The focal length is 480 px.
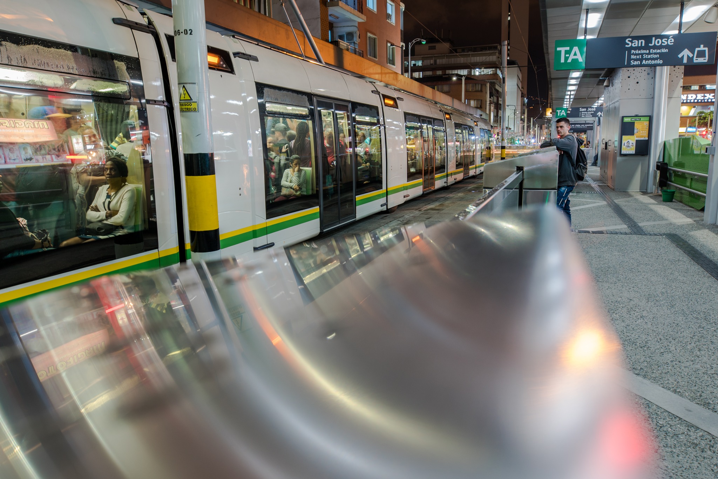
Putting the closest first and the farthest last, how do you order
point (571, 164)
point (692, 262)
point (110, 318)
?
point (110, 318) → point (692, 262) → point (571, 164)

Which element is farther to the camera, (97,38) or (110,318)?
(97,38)

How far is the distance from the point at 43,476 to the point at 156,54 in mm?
5036

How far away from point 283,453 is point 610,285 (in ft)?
17.1

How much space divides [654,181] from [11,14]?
622 inches

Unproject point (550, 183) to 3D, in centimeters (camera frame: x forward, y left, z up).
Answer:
(773, -308, 90)

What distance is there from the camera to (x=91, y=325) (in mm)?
1328

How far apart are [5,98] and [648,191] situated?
16.1 meters

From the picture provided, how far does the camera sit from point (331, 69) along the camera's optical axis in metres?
9.36

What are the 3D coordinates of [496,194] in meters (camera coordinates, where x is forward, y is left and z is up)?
(3.66, -1.04, 0.34)

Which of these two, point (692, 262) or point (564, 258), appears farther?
point (692, 262)

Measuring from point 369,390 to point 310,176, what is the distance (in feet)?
23.6

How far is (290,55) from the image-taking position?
7.98m

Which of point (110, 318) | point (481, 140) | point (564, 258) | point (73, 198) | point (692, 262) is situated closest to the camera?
point (110, 318)

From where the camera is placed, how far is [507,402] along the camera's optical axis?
115 centimetres

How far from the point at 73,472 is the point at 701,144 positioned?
13802 mm

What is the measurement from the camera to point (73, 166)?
4.18 m

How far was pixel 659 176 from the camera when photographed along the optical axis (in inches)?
542

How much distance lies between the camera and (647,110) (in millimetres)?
14359

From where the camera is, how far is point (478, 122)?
26.3 meters

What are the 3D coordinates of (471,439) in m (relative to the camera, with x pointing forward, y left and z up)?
(1.00, -0.23, -0.42)

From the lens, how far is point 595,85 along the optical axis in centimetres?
2491

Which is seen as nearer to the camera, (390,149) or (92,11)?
(92,11)
